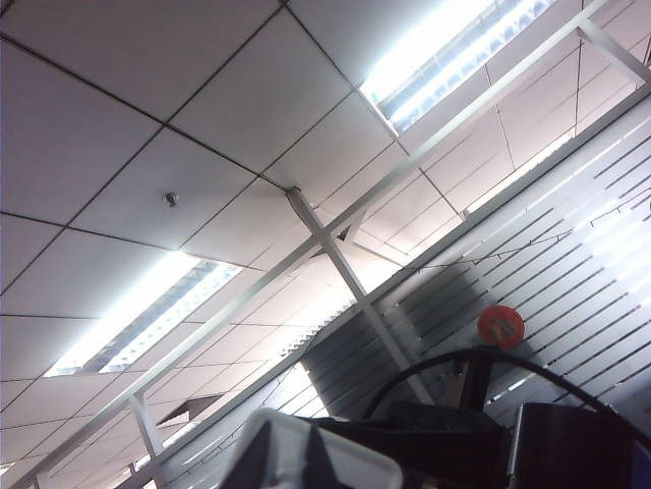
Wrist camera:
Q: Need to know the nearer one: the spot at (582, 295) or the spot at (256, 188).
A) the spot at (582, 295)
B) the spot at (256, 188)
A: A) the spot at (582, 295)
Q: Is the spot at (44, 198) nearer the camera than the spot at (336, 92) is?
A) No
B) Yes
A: B) Yes
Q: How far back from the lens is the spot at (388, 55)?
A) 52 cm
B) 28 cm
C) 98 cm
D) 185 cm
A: D) 185 cm
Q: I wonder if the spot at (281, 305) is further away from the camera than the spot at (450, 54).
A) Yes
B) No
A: A) Yes
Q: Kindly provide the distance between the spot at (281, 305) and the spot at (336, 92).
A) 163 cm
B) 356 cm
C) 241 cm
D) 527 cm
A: A) 163 cm
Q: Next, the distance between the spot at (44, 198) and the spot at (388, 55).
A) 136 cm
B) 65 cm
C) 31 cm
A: A) 136 cm
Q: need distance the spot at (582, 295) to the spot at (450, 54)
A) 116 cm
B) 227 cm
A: A) 116 cm
